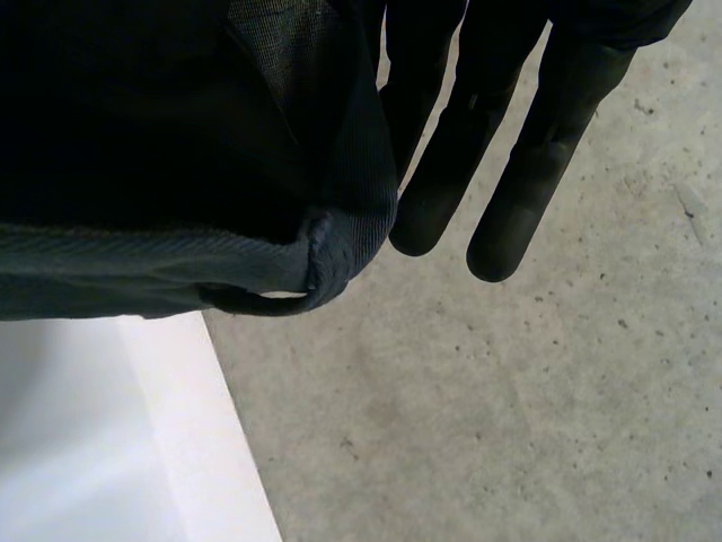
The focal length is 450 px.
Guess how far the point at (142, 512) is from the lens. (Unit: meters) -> 0.288 meters
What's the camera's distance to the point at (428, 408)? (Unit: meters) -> 0.499 meters
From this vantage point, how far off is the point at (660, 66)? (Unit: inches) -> 20.3 inches
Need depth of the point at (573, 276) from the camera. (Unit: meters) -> 0.501 meters
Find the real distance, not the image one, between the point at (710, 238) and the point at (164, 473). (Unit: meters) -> 0.596 meters
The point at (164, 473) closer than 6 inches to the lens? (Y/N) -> N
